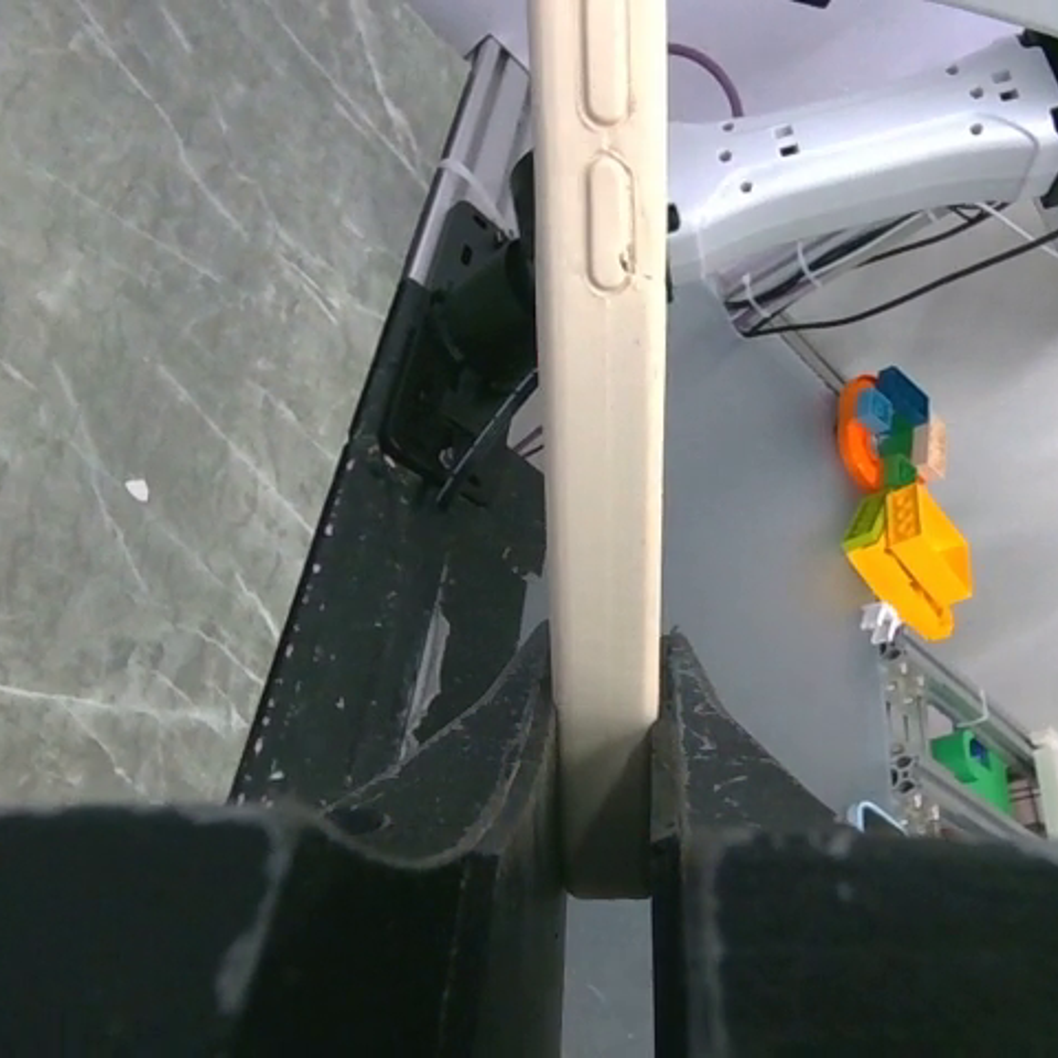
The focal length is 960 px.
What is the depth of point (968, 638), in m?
1.72
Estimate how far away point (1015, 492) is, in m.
1.37
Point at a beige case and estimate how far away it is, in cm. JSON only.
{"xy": [602, 93], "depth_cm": 9.3}
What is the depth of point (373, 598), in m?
0.43
